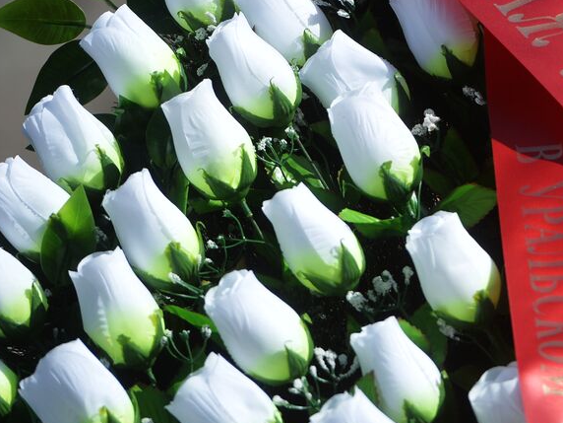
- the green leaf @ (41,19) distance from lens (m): 1.28
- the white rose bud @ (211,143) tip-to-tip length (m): 0.06
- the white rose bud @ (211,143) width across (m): 0.04
